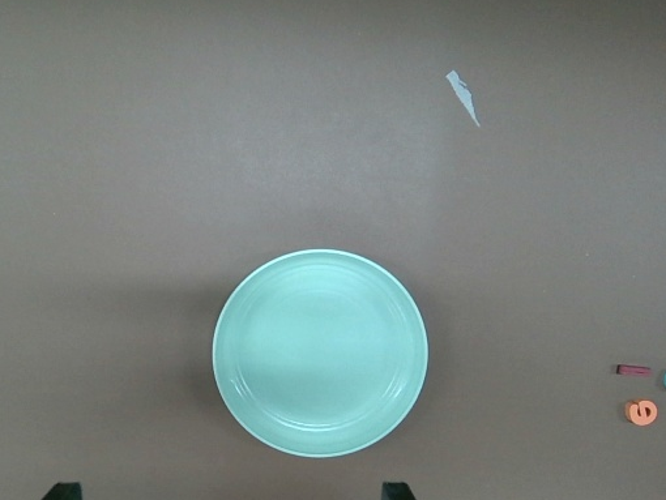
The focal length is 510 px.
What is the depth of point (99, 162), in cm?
46.5
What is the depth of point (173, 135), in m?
0.459
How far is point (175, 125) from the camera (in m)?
0.458
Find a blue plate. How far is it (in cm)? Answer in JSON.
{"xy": [320, 345], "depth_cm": 48.3}
